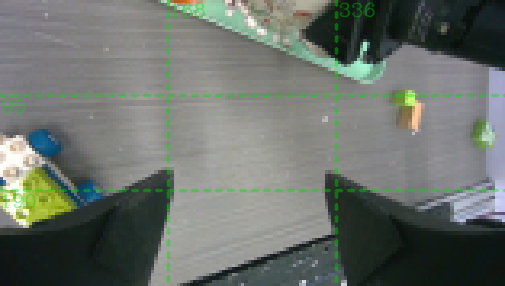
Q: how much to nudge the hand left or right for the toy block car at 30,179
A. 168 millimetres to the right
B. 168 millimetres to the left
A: B. 168 millimetres to the left
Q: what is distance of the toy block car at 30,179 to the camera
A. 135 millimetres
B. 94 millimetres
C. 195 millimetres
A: C. 195 millimetres
